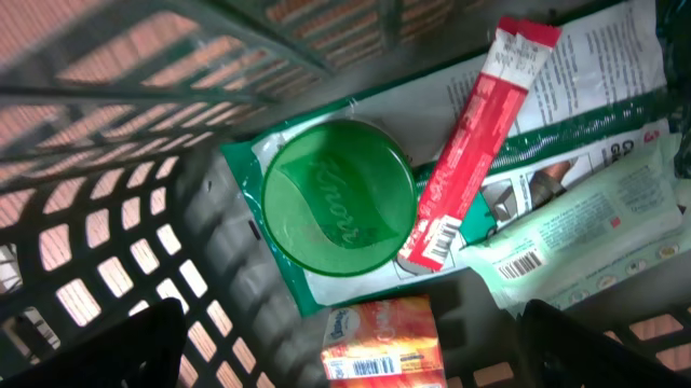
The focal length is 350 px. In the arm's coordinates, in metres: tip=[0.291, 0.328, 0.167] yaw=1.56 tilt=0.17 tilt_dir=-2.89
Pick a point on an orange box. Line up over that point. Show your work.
Orange box: at (380, 335)
Where the gripper would land: (352, 238)
Error right in the image ≈ 0.018 m
Error up in the image ≈ -0.094 m
Image right, in the arm's axes = (cos(yaw), sin(yaw)) = (cos(1.56), sin(1.56)) = (0.011, 1.000)
Image up, in the arm's axes = (-sin(yaw), cos(yaw)) = (-1.000, 0.011)
Move = error right × image right + error up × image up = 0.018 × (0.011, 1.000) + (-0.094) × (-1.000, 0.011) = (0.094, 0.017) m
Target = tip + move = (0.291, 0.328) + (0.094, 0.017) = (0.385, 0.345) m
Length of the move = √(0.094² + 0.017²) = 0.096 m
Lined up to begin with (within 0.02 m)? 0.096 ≥ 0.02, so no
